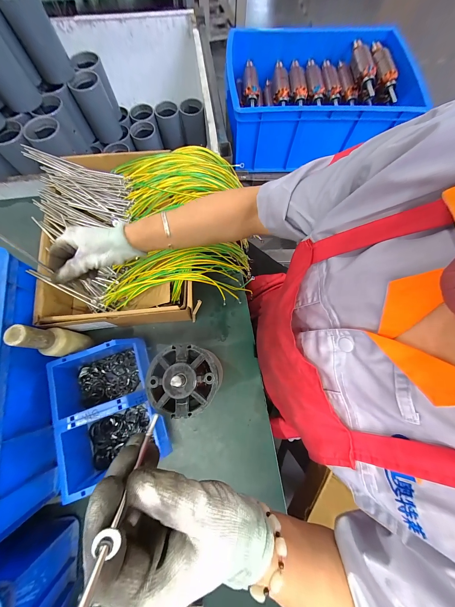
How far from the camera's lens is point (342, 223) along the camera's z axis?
222mm

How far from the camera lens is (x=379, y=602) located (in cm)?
19.1

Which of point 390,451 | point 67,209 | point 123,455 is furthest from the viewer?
point 67,209

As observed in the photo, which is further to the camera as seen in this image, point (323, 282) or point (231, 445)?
point (231, 445)

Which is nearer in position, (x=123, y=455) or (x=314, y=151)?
(x=123, y=455)

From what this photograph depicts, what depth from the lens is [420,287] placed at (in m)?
0.16

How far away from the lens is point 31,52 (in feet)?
1.54

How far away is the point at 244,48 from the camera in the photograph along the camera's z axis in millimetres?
640

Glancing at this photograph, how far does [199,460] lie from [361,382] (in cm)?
34.1

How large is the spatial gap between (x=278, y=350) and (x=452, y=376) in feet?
0.60

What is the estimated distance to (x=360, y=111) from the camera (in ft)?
1.70

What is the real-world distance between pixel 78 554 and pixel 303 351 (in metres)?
0.49

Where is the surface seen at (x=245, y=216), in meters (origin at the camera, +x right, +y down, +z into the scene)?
(0.028, -0.139, 0.347)

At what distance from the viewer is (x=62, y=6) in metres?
1.61

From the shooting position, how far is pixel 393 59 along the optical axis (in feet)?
1.92

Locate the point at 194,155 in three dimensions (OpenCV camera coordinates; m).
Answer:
(-0.072, -0.321, 0.473)

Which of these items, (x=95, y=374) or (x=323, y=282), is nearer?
(x=323, y=282)

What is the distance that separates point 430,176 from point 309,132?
529 mm

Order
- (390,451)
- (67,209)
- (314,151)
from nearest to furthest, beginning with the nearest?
(390,451)
(67,209)
(314,151)

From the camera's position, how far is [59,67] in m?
0.50

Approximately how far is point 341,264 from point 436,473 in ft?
0.57

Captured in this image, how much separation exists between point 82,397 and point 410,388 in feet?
1.65

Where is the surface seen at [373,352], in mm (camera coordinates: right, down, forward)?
(130, 44, 195)
